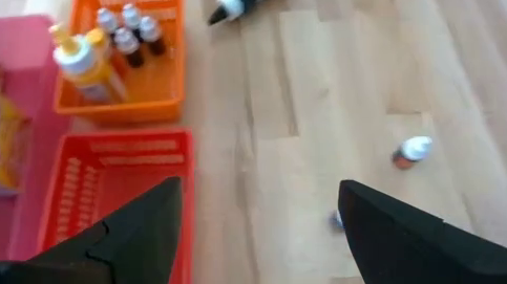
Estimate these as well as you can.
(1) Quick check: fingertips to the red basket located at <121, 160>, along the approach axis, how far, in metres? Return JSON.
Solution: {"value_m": 0.190}
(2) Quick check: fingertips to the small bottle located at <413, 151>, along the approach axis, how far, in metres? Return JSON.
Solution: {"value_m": 0.164}
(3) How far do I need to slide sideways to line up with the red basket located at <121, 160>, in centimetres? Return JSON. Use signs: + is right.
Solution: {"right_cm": -11.2}
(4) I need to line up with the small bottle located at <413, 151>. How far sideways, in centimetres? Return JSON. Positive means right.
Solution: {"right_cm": 14.1}
